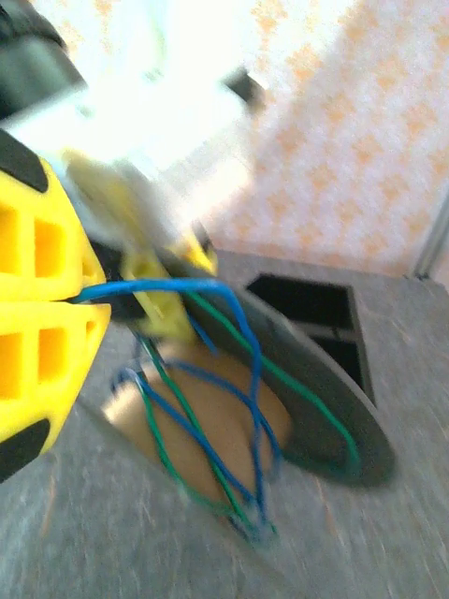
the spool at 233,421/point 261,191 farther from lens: point 261,191
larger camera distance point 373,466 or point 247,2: point 247,2
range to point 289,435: 0.196m
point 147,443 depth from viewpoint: 0.164m
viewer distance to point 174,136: 0.076m
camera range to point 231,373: 0.178m
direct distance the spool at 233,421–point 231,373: 0.022m
